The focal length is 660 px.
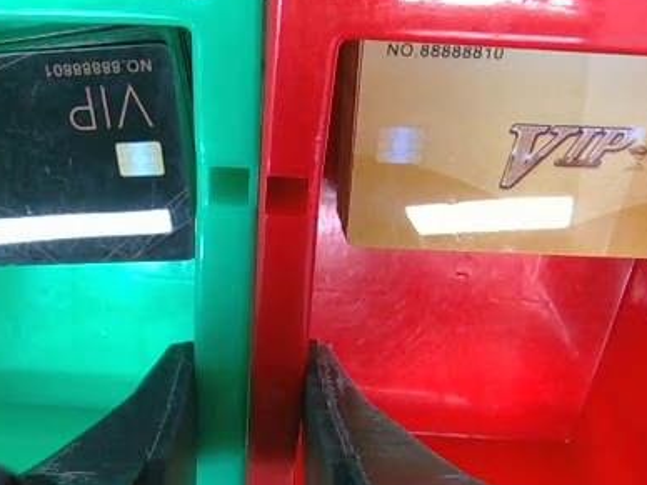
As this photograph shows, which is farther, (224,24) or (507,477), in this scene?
(507,477)

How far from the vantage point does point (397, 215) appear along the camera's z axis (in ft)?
0.50

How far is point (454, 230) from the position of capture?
0.15 meters

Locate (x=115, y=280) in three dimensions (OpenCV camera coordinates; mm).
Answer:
(-62, 11, 192)

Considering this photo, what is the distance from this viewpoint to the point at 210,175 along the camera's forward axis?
10.6 centimetres

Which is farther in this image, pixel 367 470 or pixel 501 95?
pixel 501 95

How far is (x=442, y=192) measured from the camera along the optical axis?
150 millimetres

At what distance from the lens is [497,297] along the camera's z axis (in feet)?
0.66

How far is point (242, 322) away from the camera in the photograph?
115 mm

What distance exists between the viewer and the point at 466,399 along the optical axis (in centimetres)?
21.9

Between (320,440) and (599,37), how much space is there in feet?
0.24

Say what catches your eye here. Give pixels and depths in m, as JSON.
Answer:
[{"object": "gold-tan card", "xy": [537, 147], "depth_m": 0.145}, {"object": "dark card", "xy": [20, 155], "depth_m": 0.143}]

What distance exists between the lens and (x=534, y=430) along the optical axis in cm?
22.4

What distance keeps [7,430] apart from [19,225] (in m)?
0.09

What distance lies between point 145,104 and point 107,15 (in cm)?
4.3

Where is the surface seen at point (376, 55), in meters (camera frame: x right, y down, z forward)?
(0.010, -0.037, 0.136)

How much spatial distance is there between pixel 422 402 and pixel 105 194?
128 millimetres

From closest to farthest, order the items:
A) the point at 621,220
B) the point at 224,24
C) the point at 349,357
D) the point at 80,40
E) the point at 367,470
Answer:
the point at 367,470
the point at 224,24
the point at 80,40
the point at 621,220
the point at 349,357
